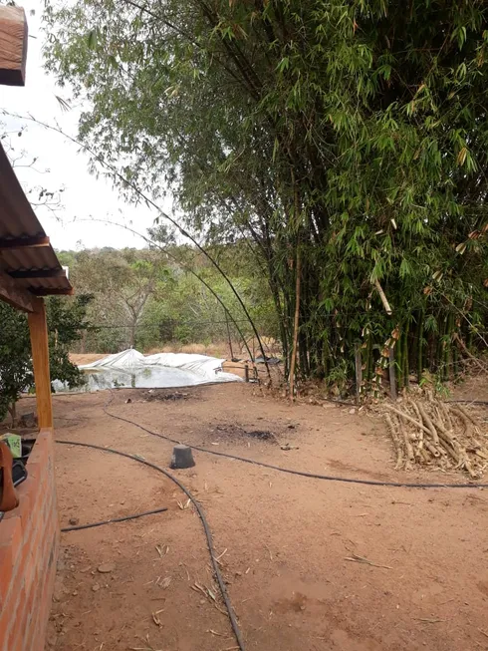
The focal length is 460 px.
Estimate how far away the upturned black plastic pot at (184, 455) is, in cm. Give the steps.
Endpoints: (170, 463), (195, 463)
True span ≈ 19.1 cm
Span in pixels = 195 − 170 = 25 px
Depth = focal length × true span / span in pixels = 460 × 19.1 / 25 = 351.4 cm
